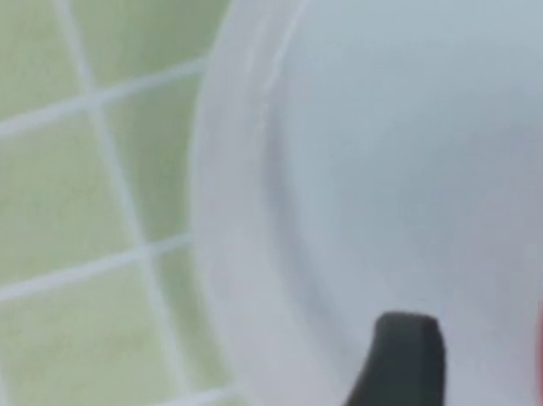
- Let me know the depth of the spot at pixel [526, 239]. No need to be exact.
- about 25cm
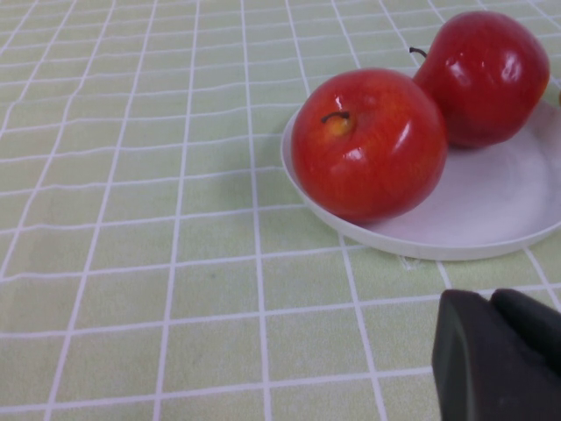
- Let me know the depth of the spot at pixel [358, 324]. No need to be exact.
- about 26cm
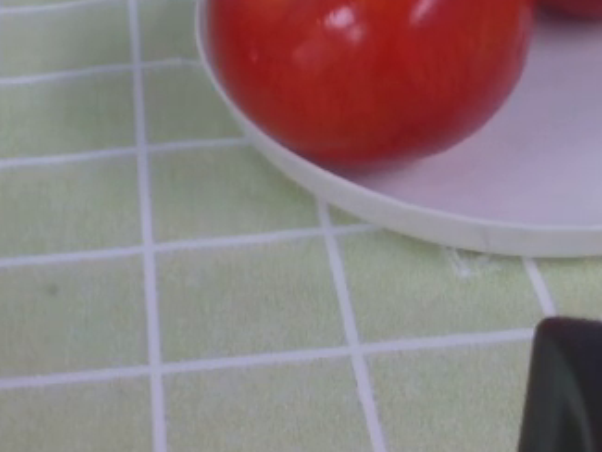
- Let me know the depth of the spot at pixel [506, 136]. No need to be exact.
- about 33cm
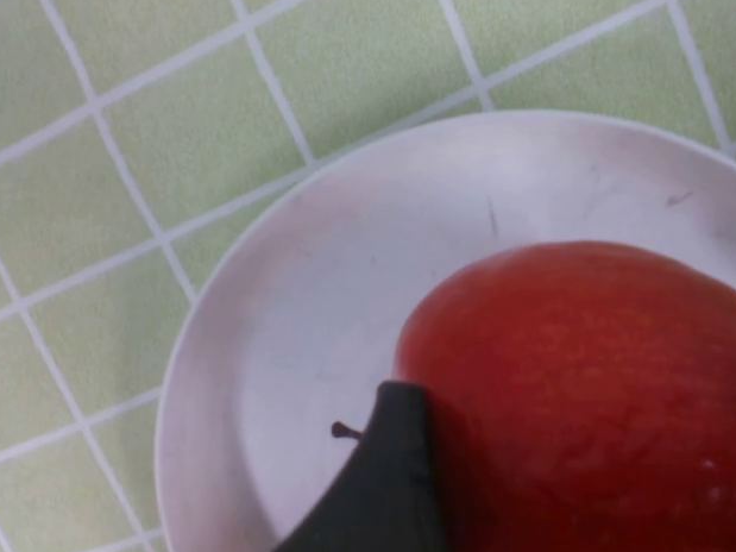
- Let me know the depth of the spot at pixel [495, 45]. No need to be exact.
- about 19cm
